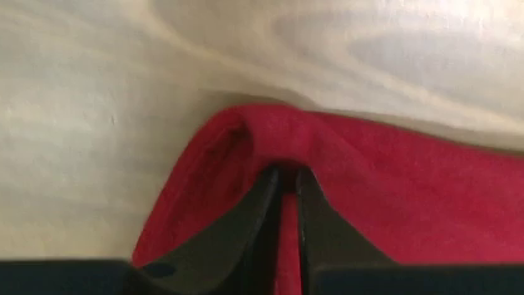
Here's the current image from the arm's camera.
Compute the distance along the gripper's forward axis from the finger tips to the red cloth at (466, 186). About 0.6 centimetres, forward only.
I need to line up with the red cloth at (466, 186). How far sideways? Looks like 6.0 centimetres to the right.
